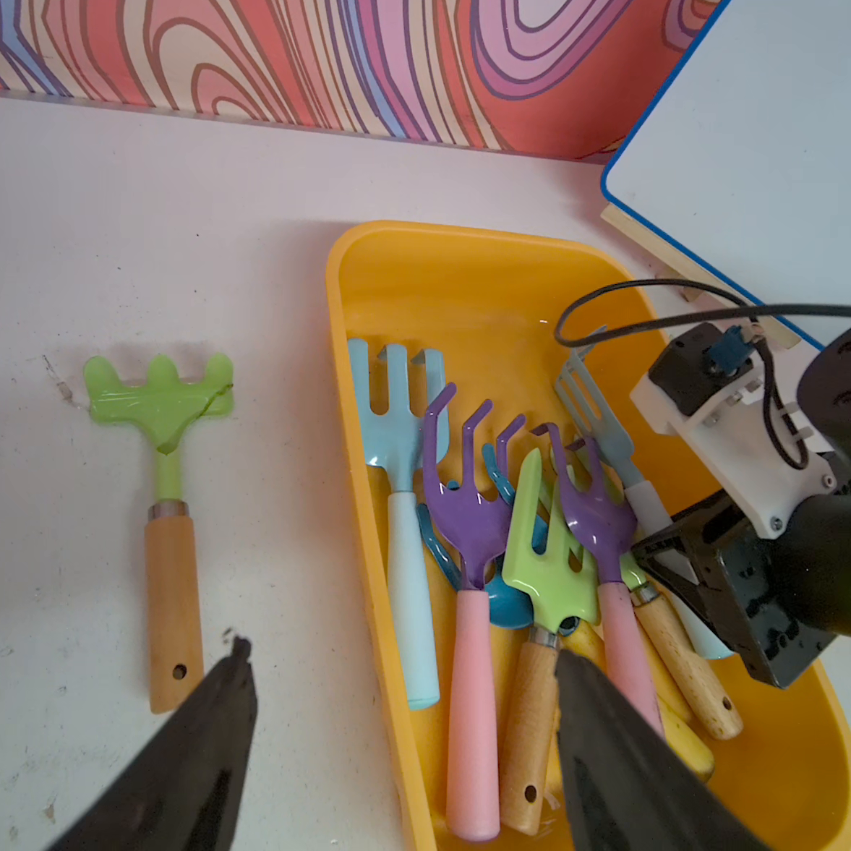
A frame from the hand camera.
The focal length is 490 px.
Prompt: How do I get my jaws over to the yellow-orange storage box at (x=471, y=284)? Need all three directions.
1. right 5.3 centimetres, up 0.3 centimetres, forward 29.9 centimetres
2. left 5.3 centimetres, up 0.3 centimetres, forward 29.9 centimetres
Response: 1.

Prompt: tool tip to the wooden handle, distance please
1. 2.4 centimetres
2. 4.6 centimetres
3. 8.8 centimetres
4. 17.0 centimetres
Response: 4.

